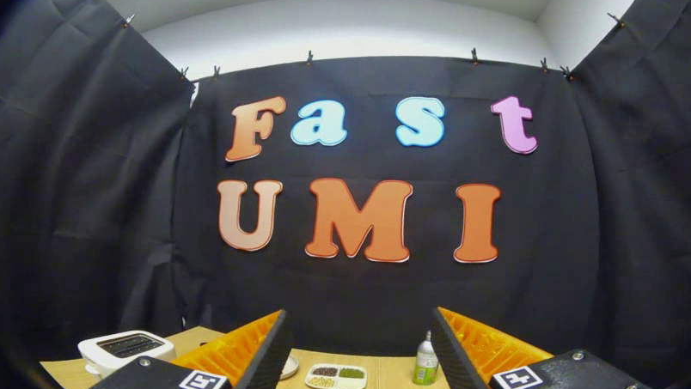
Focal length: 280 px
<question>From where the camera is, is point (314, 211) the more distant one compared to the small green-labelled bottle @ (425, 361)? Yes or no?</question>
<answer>Yes.</answer>
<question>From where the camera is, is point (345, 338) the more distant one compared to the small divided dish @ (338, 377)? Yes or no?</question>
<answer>Yes.</answer>
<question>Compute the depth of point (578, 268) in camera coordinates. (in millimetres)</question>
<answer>Roughly 767 millimetres.</answer>
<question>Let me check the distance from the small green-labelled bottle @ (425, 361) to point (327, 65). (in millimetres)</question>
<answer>Roughly 1422 millimetres.</answer>
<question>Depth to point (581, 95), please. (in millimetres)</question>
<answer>Roughly 969 millimetres.</answer>
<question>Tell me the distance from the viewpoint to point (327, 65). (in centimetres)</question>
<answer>Roughly 126 centimetres.</answer>
